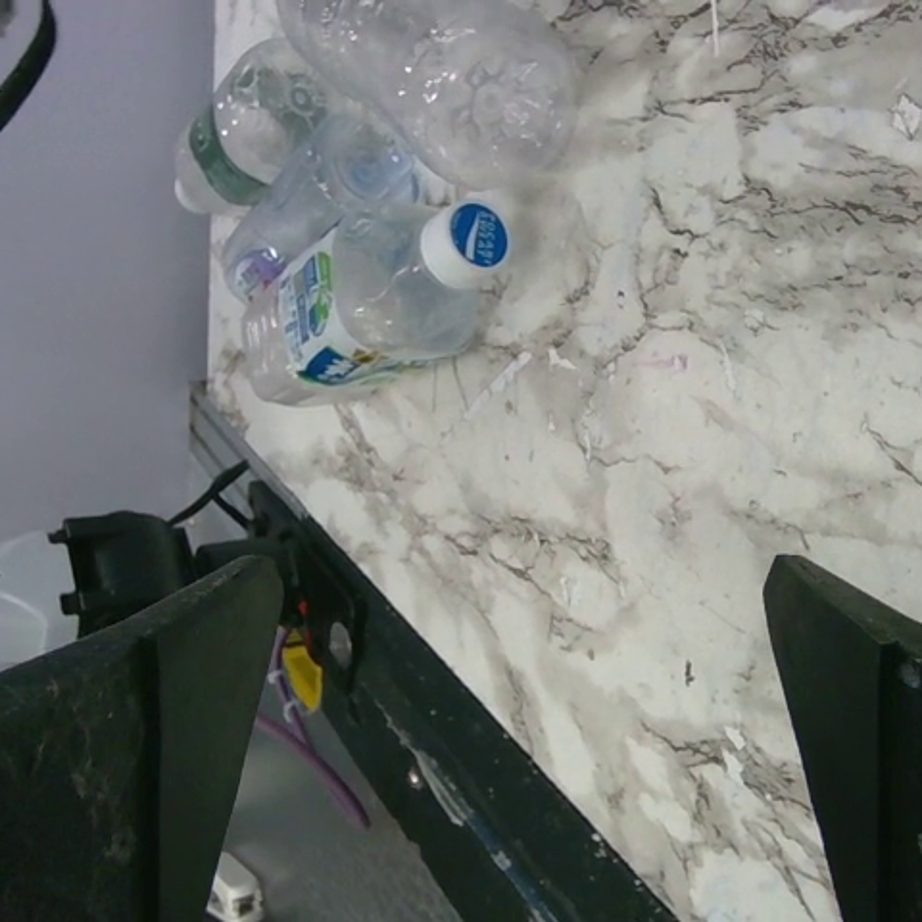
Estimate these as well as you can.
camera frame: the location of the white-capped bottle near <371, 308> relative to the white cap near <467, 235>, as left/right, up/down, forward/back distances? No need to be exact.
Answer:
41 mm to the left, then 22 mm down, then 25 mm forward
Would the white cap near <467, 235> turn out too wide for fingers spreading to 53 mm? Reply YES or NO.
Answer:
NO
